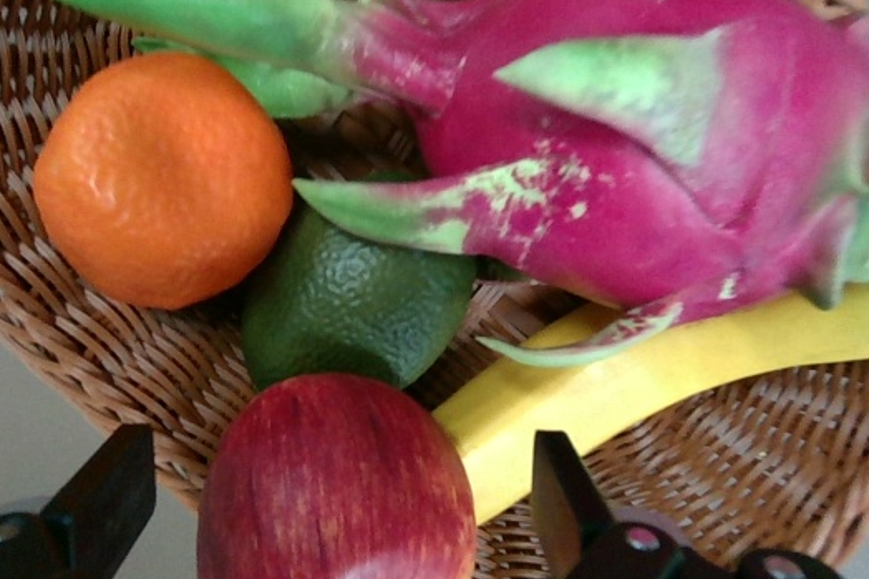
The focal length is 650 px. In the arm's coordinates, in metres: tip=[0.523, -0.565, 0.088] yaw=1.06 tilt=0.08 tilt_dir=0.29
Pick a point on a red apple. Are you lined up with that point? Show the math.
Red apple: at (339, 500)
Spot straight below the gripper: (344, 467)
Offset right in the image: about 0.000 m
Offset up in the image: about 0.004 m
Image right, in the arm's axes = (cos(yaw), sin(yaw)) = (cos(1.06), sin(1.06)) = (0.489, 0.872)
Image up, in the arm's axes = (-sin(yaw), cos(yaw)) = (-0.872, 0.489)
Move = offset right * image right + offset up * image up = 0.000 * (0.489, 0.872) + 0.004 * (-0.872, 0.489) = (-0.003, 0.002) m
New position = tip + move = (0.523, -0.565) + (-0.003, 0.002) = (0.520, -0.563) m
Distance to move = sqrt((-0.003)^2 + 0.002^2) = 0.004 m
Lined up (within 0.02 m)? 0.004 < 0.02, so yes
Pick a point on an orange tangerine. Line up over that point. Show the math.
Orange tangerine: at (165, 176)
Spot straight below the gripper: (344, 467)
Offset right in the image: about -0.041 m
Offset up in the image: about 0.075 m
Image right, in the arm's axes = (cos(yaw), sin(yaw)) = (cos(1.06), sin(1.06)) = (0.489, 0.872)
Image up, in the arm's axes = (-sin(yaw), cos(yaw)) = (-0.872, 0.489)
Move = offset right * image right + offset up * image up = -0.041 * (0.489, 0.872) + 0.075 * (-0.872, 0.489) = (-0.085, 0.001) m
New position = tip + move = (0.523, -0.565) + (-0.085, 0.001) = (0.438, -0.564) m
Distance to move = sqrt((-0.085)^2 + 0.001^2) = 0.085 m
Already lined up (within 0.02 m)? 0.085 >= 0.02, so no
